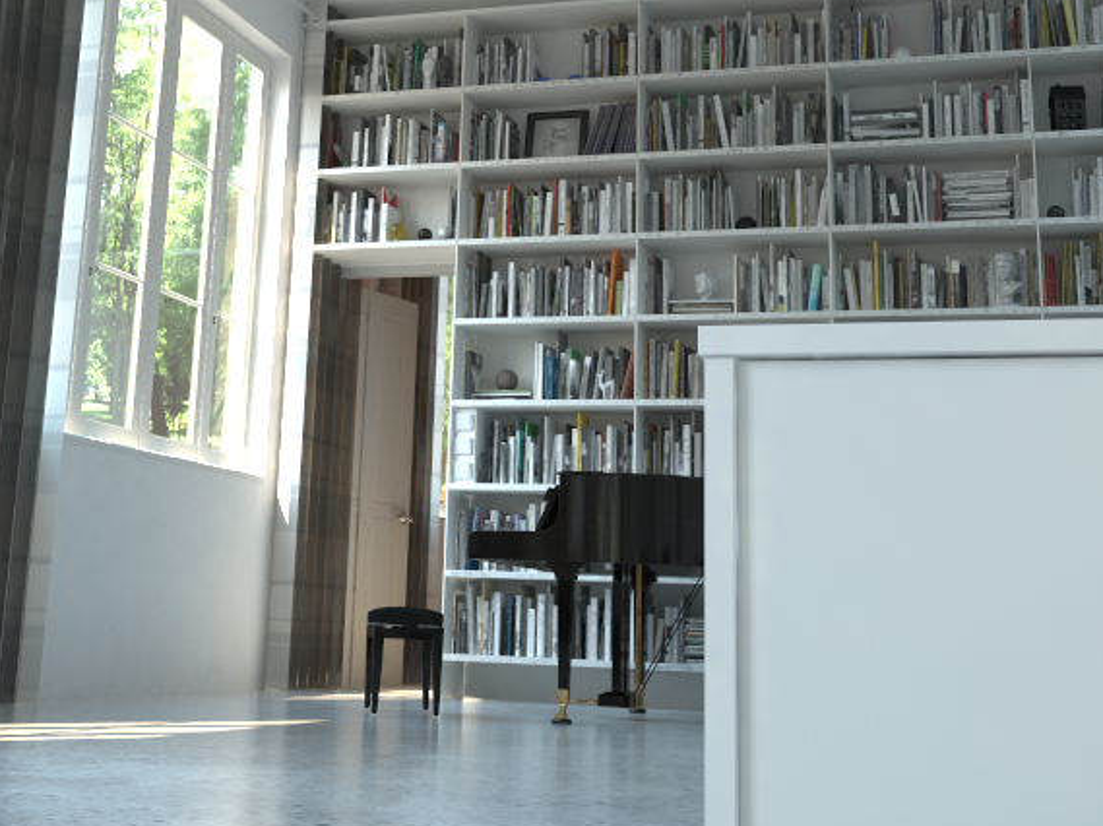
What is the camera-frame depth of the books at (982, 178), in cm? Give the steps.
Edges: (943, 181), (1013, 177)
Physical size across the view: about 29.9 cm
Size in the image = sqrt((1013 - 943)^2 + (181 - 177)^2) = 70 px
Focal length: about 1720 px
Distance = focal length * physical size / size in the image = 1720 * 29.9 / 70 = 734.7 cm
